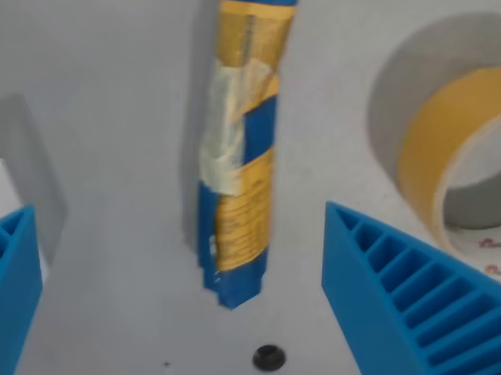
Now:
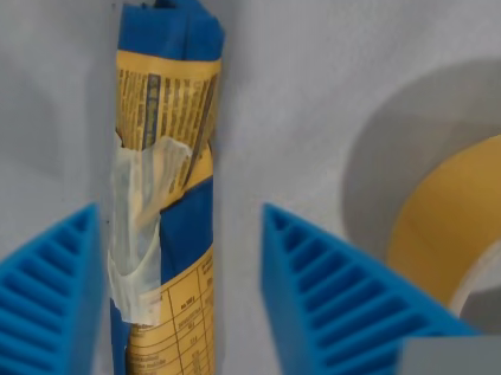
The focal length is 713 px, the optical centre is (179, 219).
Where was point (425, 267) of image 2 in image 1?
[426, 160]
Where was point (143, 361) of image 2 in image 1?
[225, 222]
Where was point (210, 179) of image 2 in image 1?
[276, 96]
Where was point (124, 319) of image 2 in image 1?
[214, 191]
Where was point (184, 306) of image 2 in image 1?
[254, 185]
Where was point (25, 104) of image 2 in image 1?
[146, 37]
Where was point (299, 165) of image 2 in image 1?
[338, 88]
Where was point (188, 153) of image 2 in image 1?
[268, 71]
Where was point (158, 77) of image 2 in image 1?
[254, 17]
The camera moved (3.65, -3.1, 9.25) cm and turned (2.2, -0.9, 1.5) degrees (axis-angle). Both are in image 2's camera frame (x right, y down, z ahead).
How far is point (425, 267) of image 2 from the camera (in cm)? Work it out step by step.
In image 1: (426, 160)
Lens distortion: small
Corrected for the turn = (426, 160) rotated by (-2.2, 0.9, -1.5) degrees = (437, 181)
Disparity in y = 181 - 267 = -86 px
Pixels from centre = 181 - 219 = -38 px
Depth = (focal length * move down - pixels from centre * move ahead) / disparity = (713 * (-3.1) - (-38) * 9.25) / (-86) = (-2210.3 - (-351.5)) / (-86) = -1858.8 / (-86) = 21.6 cm
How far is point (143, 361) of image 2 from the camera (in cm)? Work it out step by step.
In image 1: (225, 222)
Lens distortion: small
Corrected for the turn = (225, 222) rotated by (-2.2, 0.9, -1.5) degrees = (237, 248)
Disparity in y = 248 - 361 = -113 px
Pixels from centre = 248 - 219 = 29 px
Depth = (focal length * move down - pixels from centre * move ahead) / disparity = (713 * (-3.1) - 29 * 9.25) / (-113) = (-2210.3 - 268.25) / (-113) = -2478.55 / (-113) = 21.9 cm
